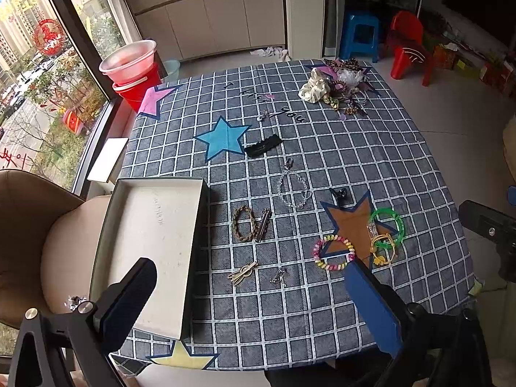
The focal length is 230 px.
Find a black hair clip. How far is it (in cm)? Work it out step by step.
Location: (263, 146)
Endpoints: (246, 154), (281, 139)
Size in pixels = sqrt((281 - 246)^2 + (154 - 139)^2) = 38 px
Real size ≈ 8.3 cm
Distance from the camera = focal length * real size / size in pixels = 230 * 8.3 / 38 = 50.2 cm
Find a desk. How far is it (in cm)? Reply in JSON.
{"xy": [356, 165], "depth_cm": 42.9}
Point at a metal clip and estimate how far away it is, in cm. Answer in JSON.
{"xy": [264, 225], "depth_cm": 38.8}
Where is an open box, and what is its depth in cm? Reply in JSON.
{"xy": [159, 230], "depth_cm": 40.8}
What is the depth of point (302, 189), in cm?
41.8
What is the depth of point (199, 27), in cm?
136.9
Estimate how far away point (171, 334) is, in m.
0.318
